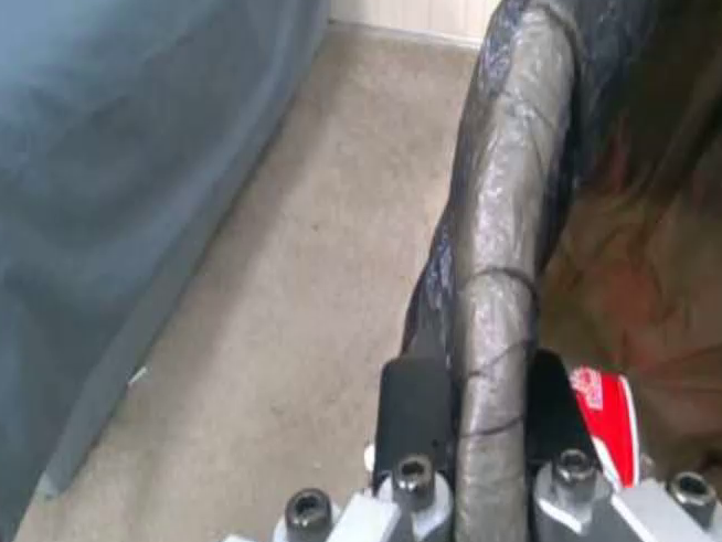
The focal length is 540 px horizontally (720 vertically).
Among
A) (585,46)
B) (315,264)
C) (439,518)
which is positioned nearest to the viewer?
(439,518)

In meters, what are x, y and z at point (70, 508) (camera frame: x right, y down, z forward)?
(-0.291, 0.180, 0.561)

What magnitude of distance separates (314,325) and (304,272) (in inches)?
2.76

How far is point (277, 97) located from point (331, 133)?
0.539 feet

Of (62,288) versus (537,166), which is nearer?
(537,166)

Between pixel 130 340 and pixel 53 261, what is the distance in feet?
0.652

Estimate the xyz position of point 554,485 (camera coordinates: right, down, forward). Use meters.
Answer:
(0.036, 0.030, 0.095)

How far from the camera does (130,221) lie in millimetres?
486

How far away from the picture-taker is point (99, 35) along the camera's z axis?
446mm

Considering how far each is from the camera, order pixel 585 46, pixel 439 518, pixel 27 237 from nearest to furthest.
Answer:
pixel 439 518 → pixel 585 46 → pixel 27 237

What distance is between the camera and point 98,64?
441mm

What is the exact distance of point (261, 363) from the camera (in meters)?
0.628

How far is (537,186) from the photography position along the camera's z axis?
113 mm

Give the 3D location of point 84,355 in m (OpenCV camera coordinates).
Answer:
(-0.220, 0.052, 0.453)

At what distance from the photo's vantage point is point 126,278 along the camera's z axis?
49.1 cm

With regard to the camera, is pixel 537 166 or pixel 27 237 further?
pixel 27 237

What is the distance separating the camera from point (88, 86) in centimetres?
43.1

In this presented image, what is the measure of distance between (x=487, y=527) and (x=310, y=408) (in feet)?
1.665

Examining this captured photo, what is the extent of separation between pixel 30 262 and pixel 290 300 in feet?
1.053

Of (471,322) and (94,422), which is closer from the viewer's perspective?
(471,322)

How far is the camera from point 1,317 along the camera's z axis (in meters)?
0.379

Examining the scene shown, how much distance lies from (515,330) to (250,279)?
0.620 m

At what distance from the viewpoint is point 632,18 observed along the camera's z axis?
14.1 cm
